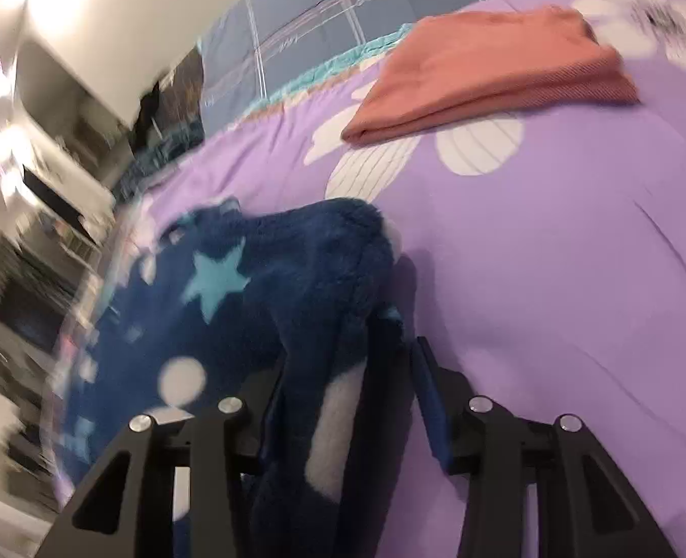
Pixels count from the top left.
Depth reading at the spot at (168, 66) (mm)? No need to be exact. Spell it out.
one thousand fifty-two millimetres
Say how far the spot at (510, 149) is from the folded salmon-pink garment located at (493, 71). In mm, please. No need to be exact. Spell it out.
sixty-six millimetres
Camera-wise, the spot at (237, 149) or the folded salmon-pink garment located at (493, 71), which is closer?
the folded salmon-pink garment located at (493, 71)
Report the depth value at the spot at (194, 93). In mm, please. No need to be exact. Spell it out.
nine hundred eighty-one millimetres
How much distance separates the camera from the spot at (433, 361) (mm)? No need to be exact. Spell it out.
ninety-two millimetres
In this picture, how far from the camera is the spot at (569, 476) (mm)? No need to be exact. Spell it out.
forty-five millimetres
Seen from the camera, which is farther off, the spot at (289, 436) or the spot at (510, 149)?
the spot at (510, 149)
